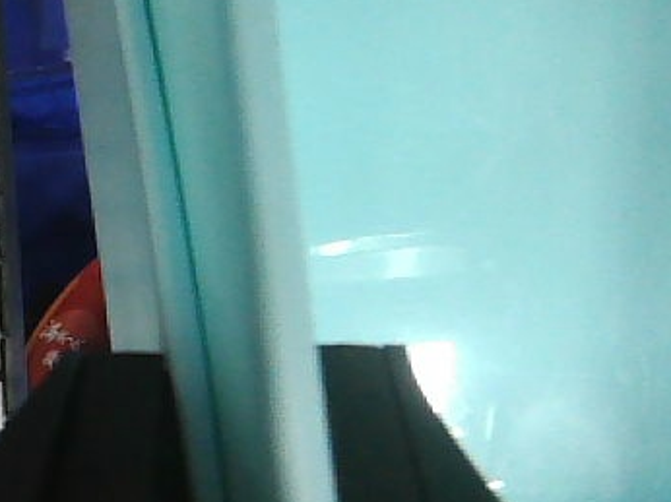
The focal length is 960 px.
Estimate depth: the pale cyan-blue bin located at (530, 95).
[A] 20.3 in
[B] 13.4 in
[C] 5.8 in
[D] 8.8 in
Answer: D
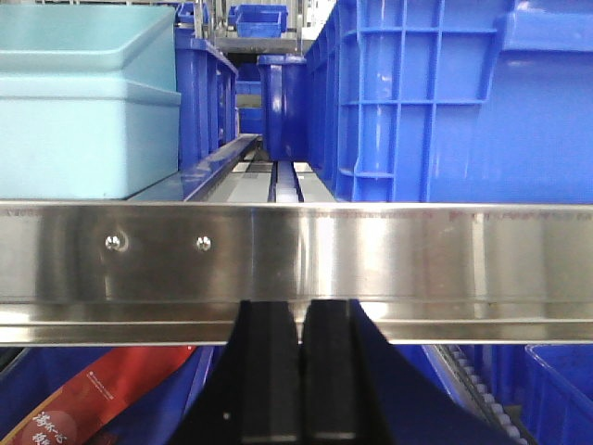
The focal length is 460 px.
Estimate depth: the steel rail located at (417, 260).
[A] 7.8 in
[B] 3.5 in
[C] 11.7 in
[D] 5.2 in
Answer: C
